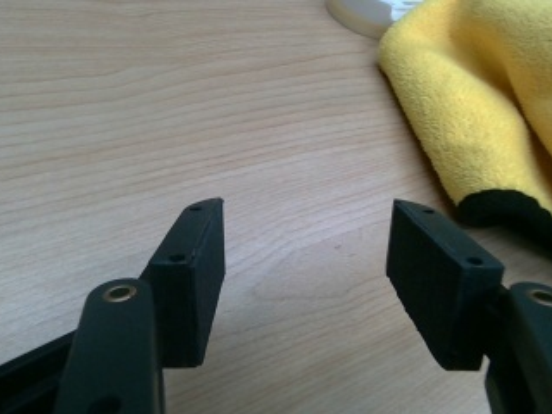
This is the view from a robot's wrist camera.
Prompt: At which pixel can you see a yellow cloth, and how far away, in centimeters?
Response: (542, 111), 18 cm

Prompt: What's the depth to point (318, 202)? Give it in centimeters. Reply in plain English.
Response: Roughly 16 cm.

Prompt: What's farther from the viewpoint: point (12, 330) or point (504, 97)? Reply in plain English.
Response: Point (504, 97) is more distant.

